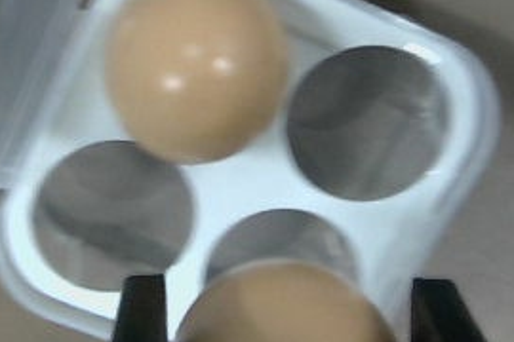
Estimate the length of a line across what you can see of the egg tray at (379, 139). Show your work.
Real size ≈ 12.7 cm
Edges: (51, 91), (426, 255)
Apparent size = √((426 - 51)² + (255 - 91)²) = 409 px
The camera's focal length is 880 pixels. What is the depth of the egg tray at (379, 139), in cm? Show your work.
Depth = focal length × real size / apparent size = 880 × 12.7 / 409 = 27.3 cm
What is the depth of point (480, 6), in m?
0.258
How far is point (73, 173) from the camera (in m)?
0.257
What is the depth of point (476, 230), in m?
0.278
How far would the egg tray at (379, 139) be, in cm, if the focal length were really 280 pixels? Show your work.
Depth = focal length × real size / apparent size = 280 × 12.7 / 409 = 8.7 cm
